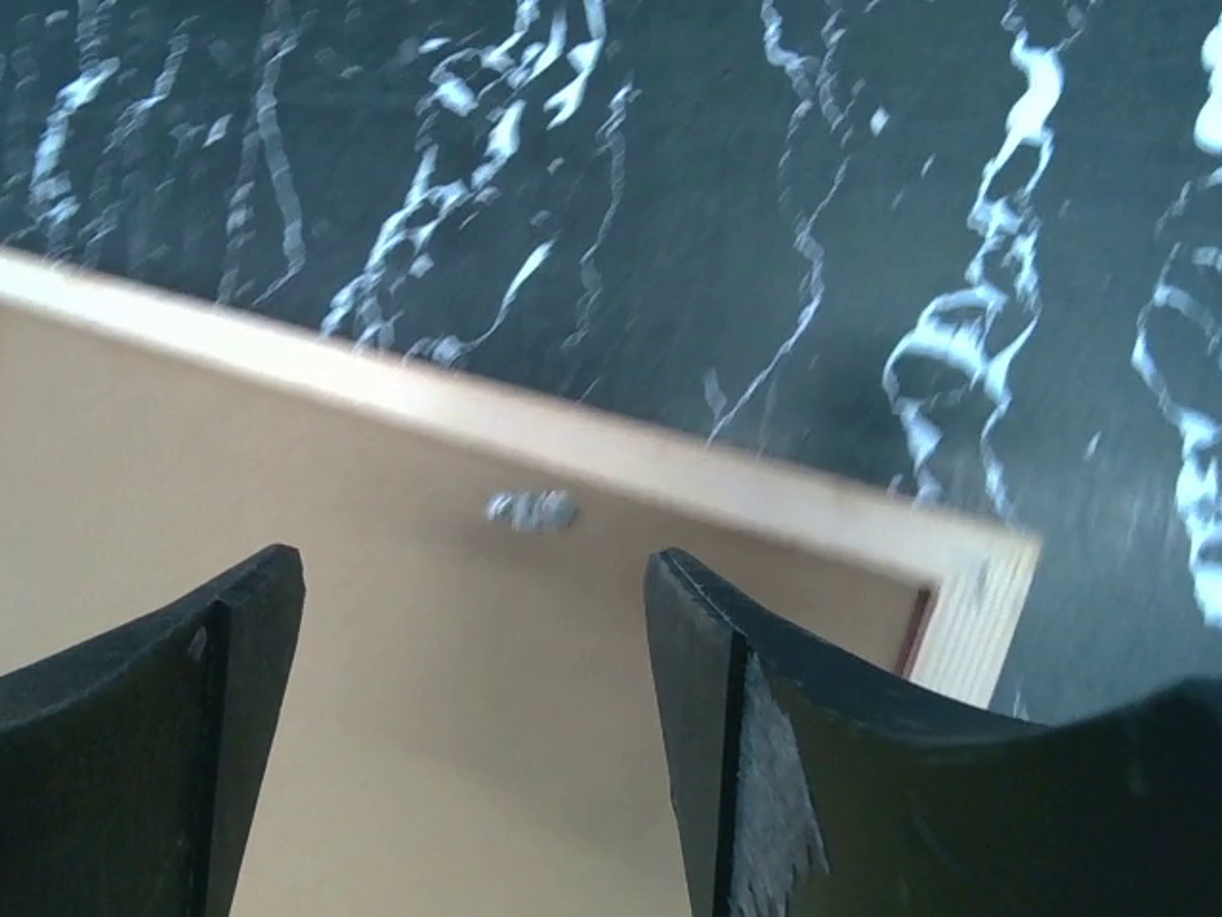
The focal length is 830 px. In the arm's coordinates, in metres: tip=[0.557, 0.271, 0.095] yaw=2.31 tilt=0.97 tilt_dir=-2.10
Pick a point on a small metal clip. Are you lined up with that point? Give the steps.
Small metal clip: pixel (533, 512)
Where the gripper would land if lowered vertically: (590, 543)
Offset right in the image ≈ -0.015 m
Offset up in the image ≈ 0.008 m
Image right, in the arm's axes = (cos(yaw), sin(yaw)) = (cos(2.31), sin(2.31)) = (-0.674, 0.739)
Image up, in the arm's axes = (-sin(yaw), cos(yaw)) = (-0.739, -0.674)
Move = offset right × image right + offset up × image up = -0.015 × (-0.674, 0.739) + 0.008 × (-0.739, -0.674) = (0.004, -0.016) m
New position = tip + move = (0.557, 0.271) + (0.004, -0.016) = (0.561, 0.255) m
Length of the move = √(0.004² + (-0.016)²) = 0.016 m
Lined up (within 0.02 m)? 0.016 < 0.02, so yes
